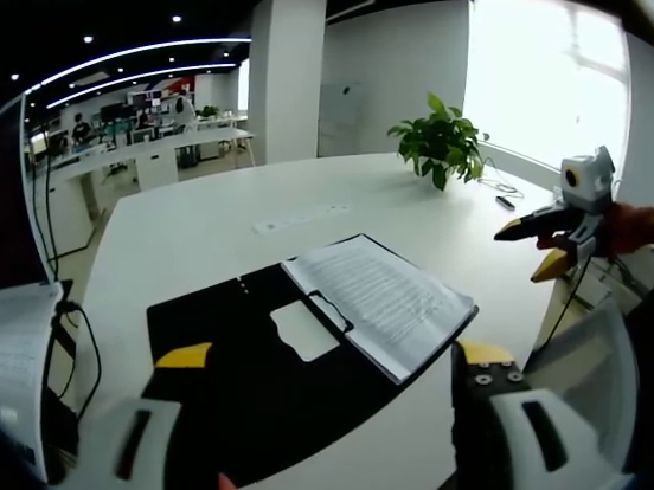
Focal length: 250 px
Operator: please estimate depth for the folder at (x=249, y=352)
I need it in centimetres. Format: JSON
Robot: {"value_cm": 30.5}
Operator: Which of the surface at (x=311, y=275) and the surface at (x=252, y=244) is at the greater distance from the camera? Format: JSON
Robot: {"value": "surface at (x=252, y=244)"}
Operator: Tell me the distance between the camera and the surface at (x=155, y=142). I need it in centimetres. Format: JSON
Robot: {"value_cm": 213.8}
Operator: From where the camera is, is the surface at (x=294, y=298) the more distant one compared to the surface at (x=395, y=349)? Format: JSON
Robot: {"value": true}
